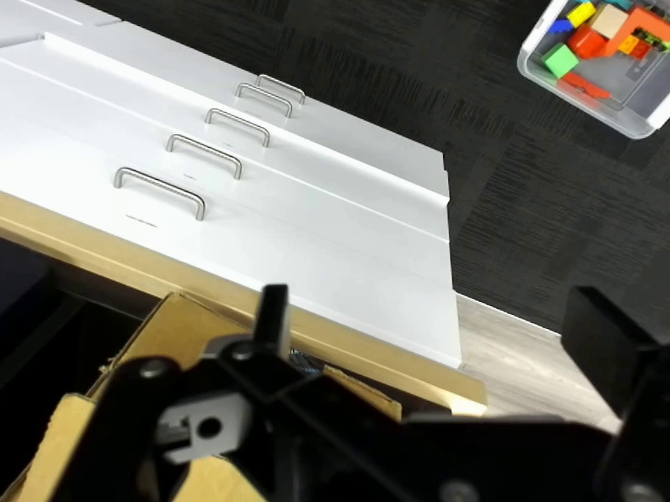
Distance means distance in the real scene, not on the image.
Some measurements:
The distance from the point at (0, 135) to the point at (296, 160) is 41.9 centimetres.
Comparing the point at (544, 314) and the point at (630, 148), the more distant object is the point at (544, 314).
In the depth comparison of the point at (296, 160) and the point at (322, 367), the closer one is the point at (322, 367).
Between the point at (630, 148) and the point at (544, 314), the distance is 51.5 centimetres.
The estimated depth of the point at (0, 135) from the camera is 61.0 centimetres.
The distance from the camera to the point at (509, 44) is 117.0 centimetres.
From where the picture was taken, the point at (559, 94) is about 109.7 centimetres away.
